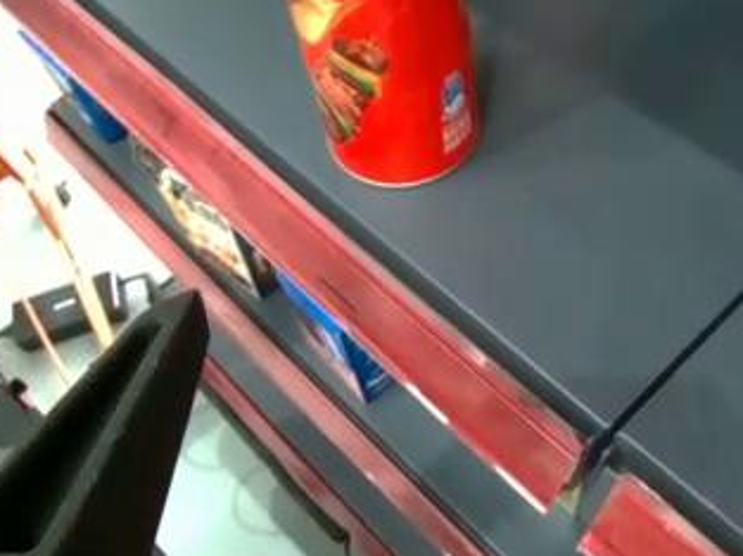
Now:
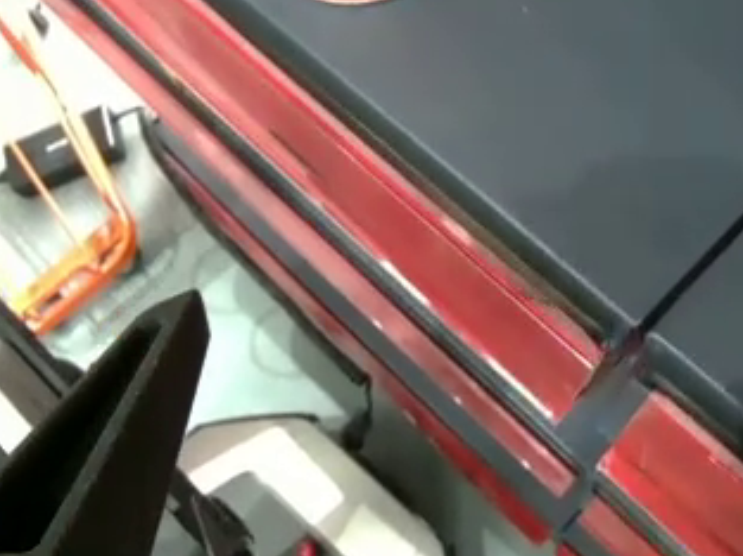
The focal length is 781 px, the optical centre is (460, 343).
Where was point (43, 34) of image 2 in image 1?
[65, 206]
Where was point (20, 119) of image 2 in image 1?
[36, 279]
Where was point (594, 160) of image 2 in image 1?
[575, 305]
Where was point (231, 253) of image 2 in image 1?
[221, 411]
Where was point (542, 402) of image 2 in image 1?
[532, 495]
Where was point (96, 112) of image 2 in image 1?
[105, 277]
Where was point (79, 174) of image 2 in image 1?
[83, 331]
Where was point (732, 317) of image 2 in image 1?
[680, 422]
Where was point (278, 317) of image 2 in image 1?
[262, 475]
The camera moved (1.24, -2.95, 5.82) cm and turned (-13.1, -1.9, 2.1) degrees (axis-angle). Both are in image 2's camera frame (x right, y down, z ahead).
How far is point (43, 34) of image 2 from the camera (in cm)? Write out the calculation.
In image 1: (65, 206)
Lens distortion: small
Corrected for the turn = (65, 206) rotated by (13.1, 1.9, -2.1) degrees = (64, 30)
Shift in x = 64 − 43 = 21 px
Pixels from centre = 64 − 460 = -396 px
Depth = (focal length × move right − pixels from centre × move ahead) / shift = (781 × 1.24 − (-396) × 5.82) / 21 = (968.44 − (-2304.72)) / 21 = 3273.16 / 21 = 155.9 cm
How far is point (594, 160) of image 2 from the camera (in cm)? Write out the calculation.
In image 1: (575, 305)
Lens distortion: small
Corrected for the turn = (575, 305) rotated by (13.1, 1.9, -2.1) degrees = (602, 115)
Shift in y = 115 − 160 = -45 px
Pixels from centre = 115 − 343 = -228 px
Depth = (focal length × move down − pixels from centre × move ahead) / shift = (781 × (-2.95) − (-228) × 5.82) / (-45) = (-2303.95 − (-1326.96)) / (-45) = -976.99 / (-45) = 21.7 cm
